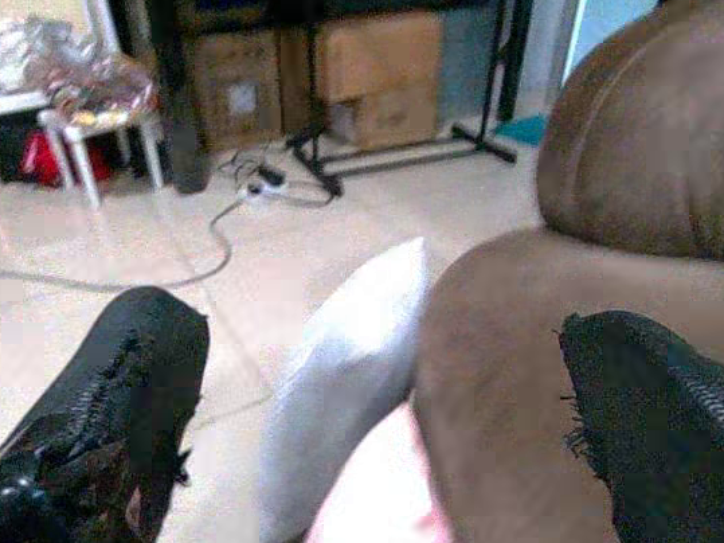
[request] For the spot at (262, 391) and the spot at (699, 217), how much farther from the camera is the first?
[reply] approx. 361 millimeters
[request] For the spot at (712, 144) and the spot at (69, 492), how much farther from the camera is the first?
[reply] approx. 560 millimeters
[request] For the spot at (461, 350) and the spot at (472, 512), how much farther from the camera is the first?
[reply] approx. 113 millimeters
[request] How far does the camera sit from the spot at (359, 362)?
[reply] approx. 546 millimeters
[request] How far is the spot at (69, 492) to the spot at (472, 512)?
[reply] approx. 396 millimeters
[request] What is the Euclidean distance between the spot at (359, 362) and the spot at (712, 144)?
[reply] approx. 462 millimeters
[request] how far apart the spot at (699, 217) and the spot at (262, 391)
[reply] approx. 742 millimeters
